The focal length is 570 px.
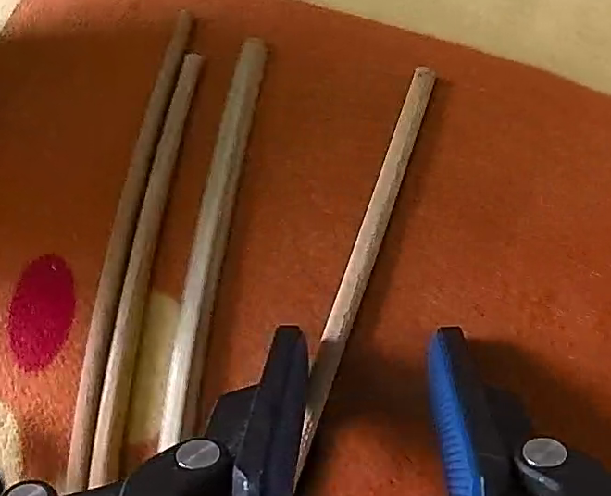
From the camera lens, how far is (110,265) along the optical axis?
0.496ft

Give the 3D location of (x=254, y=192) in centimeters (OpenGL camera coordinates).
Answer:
(-1.4, 1.4, -15.1)

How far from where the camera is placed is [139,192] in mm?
158

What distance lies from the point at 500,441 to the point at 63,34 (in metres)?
0.197

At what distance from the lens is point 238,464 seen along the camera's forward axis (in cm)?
8.2

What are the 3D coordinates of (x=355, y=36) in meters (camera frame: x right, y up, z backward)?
(0.014, 0.061, -0.156)

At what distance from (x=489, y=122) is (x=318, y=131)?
0.148ft

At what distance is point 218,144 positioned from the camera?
155 mm

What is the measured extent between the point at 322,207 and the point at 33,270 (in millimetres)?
93

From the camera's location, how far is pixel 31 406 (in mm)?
152

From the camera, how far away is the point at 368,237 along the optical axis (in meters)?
0.136

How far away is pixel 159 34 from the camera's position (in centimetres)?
17.6

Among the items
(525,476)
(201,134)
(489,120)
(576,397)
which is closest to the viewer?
(525,476)

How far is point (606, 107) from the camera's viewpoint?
0.427ft

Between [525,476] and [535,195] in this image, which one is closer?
[525,476]

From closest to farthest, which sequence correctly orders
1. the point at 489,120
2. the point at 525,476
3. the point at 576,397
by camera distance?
the point at 525,476
the point at 576,397
the point at 489,120

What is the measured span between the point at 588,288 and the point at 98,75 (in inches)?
6.42

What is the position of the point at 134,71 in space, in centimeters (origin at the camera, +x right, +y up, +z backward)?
(-5.7, 5.6, -17.5)

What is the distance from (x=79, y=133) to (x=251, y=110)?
0.202 feet

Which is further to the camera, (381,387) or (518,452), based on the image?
(381,387)

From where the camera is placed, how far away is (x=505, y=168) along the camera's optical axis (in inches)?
5.27

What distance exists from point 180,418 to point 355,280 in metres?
0.056
